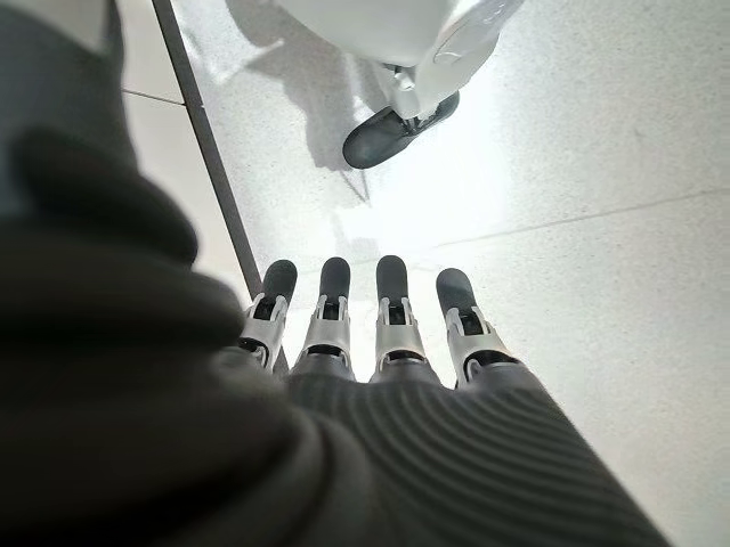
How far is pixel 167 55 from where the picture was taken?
1.419 feet

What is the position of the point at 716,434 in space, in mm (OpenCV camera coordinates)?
(682, 282, 575)

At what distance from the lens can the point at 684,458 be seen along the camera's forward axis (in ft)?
1.96

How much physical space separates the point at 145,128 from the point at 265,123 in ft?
0.63

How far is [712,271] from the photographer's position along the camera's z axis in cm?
50.5

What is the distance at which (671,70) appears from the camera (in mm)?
428

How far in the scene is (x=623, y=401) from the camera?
0.59 m

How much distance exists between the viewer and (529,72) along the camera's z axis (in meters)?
0.46

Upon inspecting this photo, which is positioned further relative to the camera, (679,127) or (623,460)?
(623,460)

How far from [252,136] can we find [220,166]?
6.9 cm

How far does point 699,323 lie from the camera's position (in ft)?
1.75

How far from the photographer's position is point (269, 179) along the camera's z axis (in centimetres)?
54.5

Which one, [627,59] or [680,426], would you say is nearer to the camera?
[627,59]

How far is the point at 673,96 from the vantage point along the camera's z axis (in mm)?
439

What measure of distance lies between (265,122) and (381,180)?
0.656 ft

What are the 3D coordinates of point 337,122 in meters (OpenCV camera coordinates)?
(0.004, -0.234, 0.515)

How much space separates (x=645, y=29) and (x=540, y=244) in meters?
0.30

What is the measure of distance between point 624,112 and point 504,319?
34.1cm

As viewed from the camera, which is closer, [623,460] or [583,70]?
[583,70]

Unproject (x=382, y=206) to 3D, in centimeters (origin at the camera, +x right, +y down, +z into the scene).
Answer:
(7.8, -11.3, 54.6)

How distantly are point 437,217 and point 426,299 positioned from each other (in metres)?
0.14
